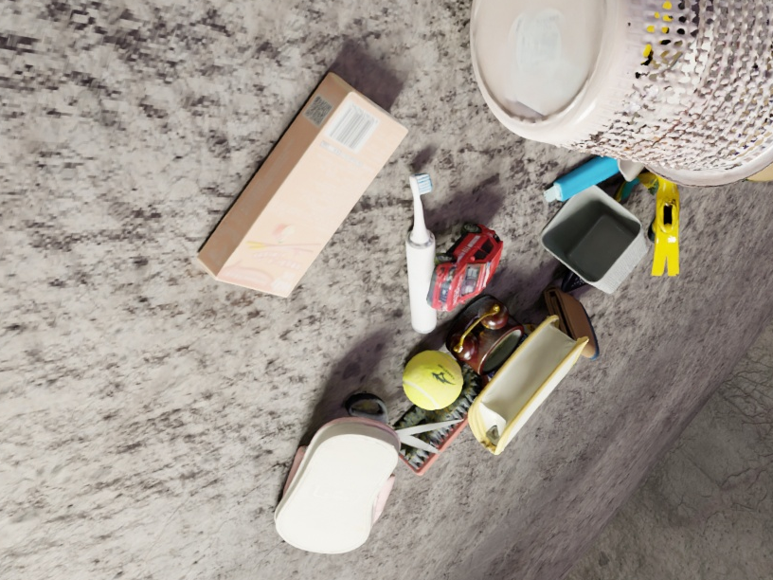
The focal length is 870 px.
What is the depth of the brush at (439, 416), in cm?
105.8
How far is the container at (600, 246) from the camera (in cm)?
101.5
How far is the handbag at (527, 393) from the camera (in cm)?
105.8
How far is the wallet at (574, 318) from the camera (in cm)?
114.6
